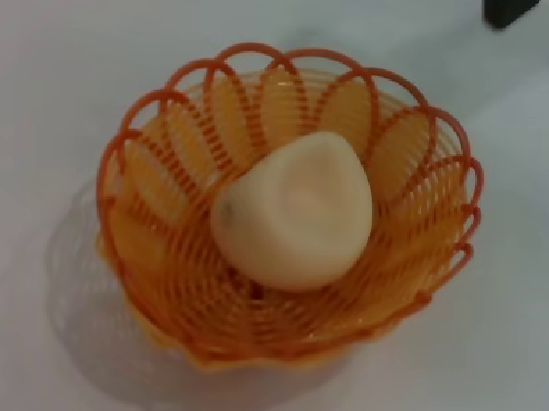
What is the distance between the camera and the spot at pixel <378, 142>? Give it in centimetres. approx. 37.4 centimetres
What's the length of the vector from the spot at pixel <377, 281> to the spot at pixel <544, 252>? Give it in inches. approx. 4.4 inches
